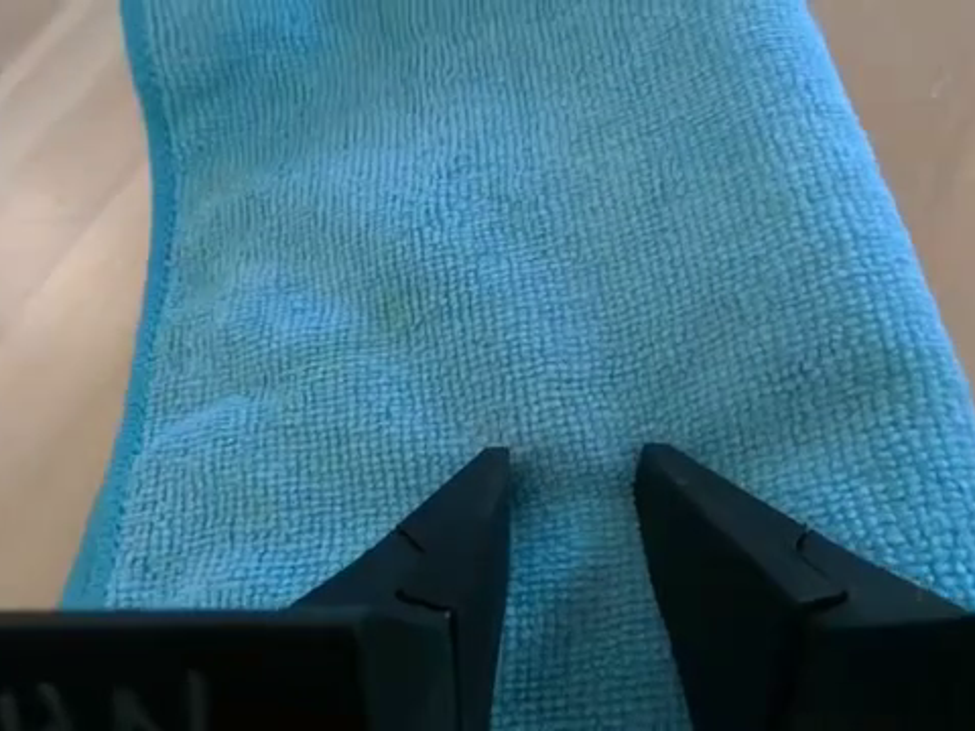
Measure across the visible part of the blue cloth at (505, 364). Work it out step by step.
Actual span ≈ 15.3 cm
Edge pixels: (135, 364), (957, 364)
Span in the image = 957 - 135 = 822 px
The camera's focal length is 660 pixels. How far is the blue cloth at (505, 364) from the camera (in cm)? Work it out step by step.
Depth = focal length * actual span / span in the image = 660 * 15.3 / 822 = 12.3 cm
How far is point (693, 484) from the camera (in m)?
0.088
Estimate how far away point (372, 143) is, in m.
0.148
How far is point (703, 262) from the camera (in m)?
0.117
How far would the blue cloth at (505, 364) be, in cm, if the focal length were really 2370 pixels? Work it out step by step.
Depth = focal length * actual span / span in the image = 2370 * 15.3 / 822 = 44.1 cm
